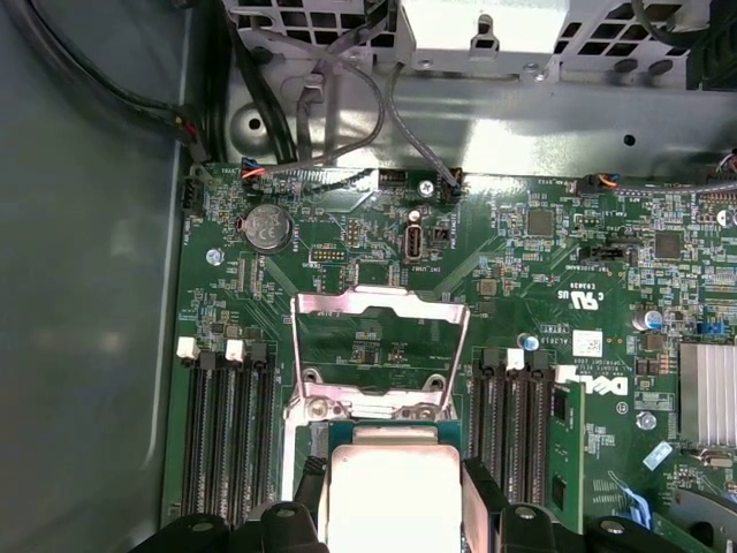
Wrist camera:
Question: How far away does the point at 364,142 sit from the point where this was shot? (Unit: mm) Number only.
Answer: 193

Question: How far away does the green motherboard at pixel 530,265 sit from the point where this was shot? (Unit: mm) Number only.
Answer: 205

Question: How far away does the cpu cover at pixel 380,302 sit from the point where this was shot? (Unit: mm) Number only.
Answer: 155

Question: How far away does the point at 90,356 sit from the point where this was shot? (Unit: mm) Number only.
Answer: 150

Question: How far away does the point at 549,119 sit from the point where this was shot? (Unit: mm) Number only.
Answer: 224

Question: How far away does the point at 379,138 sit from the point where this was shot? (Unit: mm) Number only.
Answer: 224

